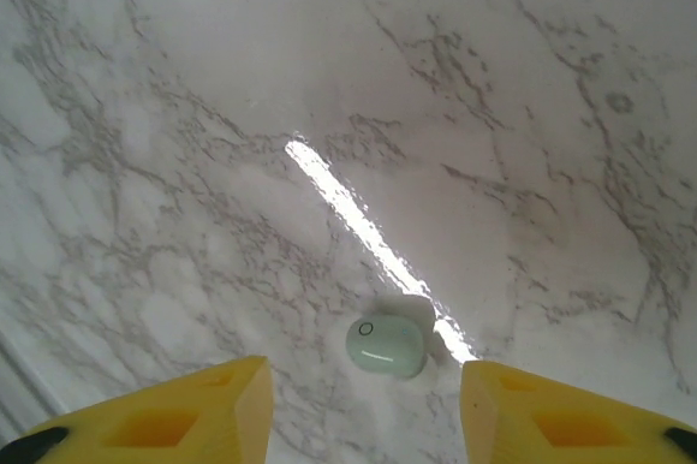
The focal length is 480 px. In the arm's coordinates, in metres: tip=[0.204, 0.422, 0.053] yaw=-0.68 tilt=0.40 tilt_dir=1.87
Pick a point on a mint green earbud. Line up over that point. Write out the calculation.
Mint green earbud: at (383, 344)
Spot straight below the gripper: (417, 293)
Offset right in the picture ~ -0.007 m
Offset up in the picture ~ -0.011 m
Picture right, in the arm's axes = (cos(yaw), sin(yaw)) = (cos(-0.68), sin(-0.68)) = (0.778, -0.629)
Picture up, in the arm's axes = (-sin(yaw), cos(yaw)) = (0.629, 0.778)
Move = offset right * picture right + offset up * picture up = -0.007 * (0.778, -0.629) + (-0.011) * (0.629, 0.778) = (-0.012, -0.004) m
New position = tip + move = (0.204, 0.422) + (-0.012, -0.004) = (0.192, 0.418) m
Distance to move = sqrt((-0.012)**2 + (-0.004)**2) = 0.013 m
Lined up to begin with (within 0.02 m)? 0.013 < 0.02, so yes
